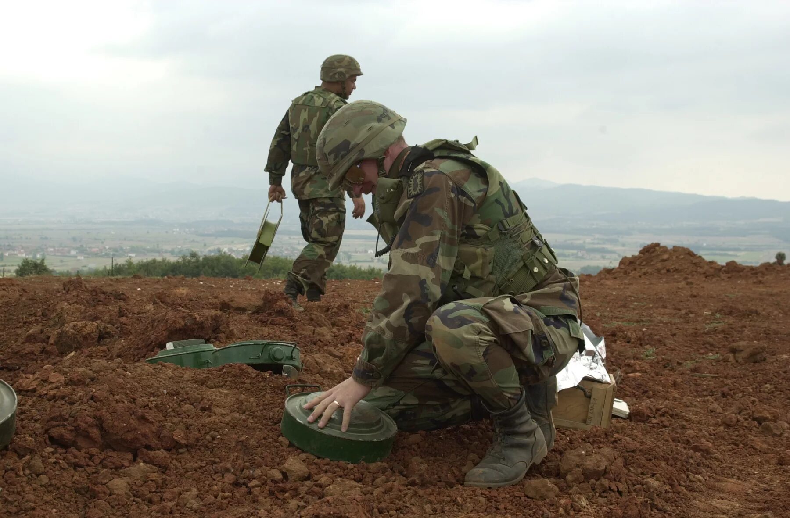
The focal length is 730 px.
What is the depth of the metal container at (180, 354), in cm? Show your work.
Edges: (146, 360), (211, 360)
Actual span ≈ 34.2 cm
Span in pixels = 211 − 146 = 65 px
Depth = focal length × actual span / span in pixels = 730 × 34.2 / 65 = 384.1 cm
